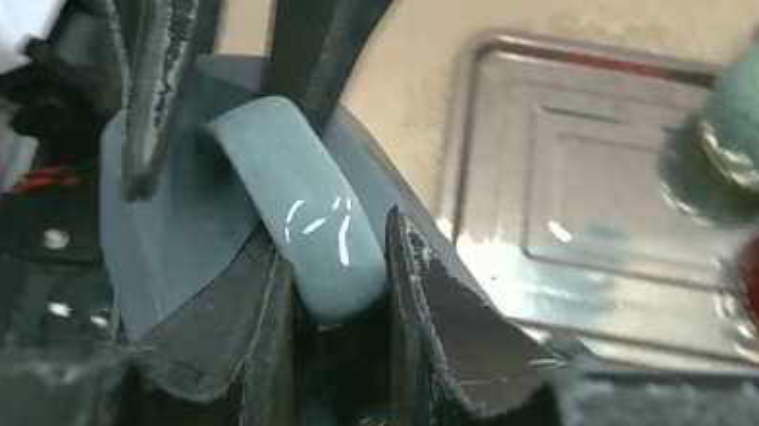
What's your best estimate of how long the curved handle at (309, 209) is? about 4.1 cm
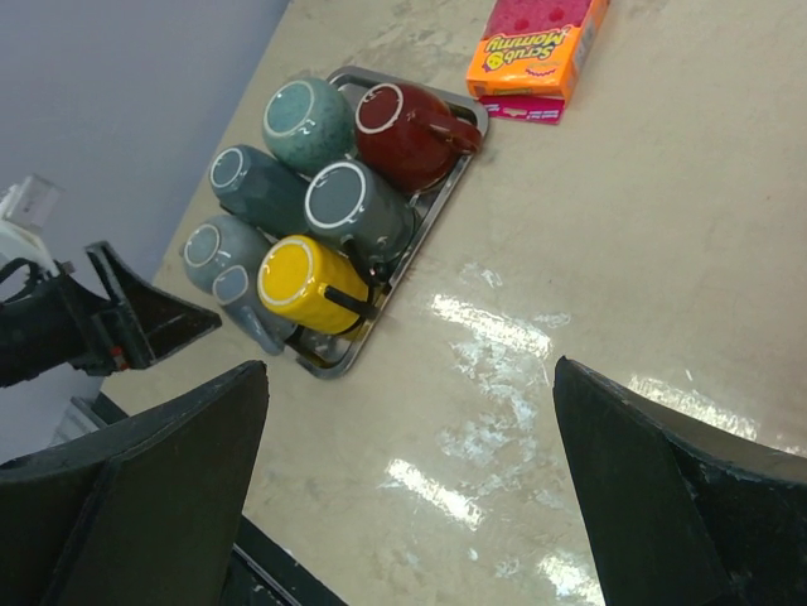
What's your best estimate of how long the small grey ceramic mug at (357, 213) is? about 11.8 cm
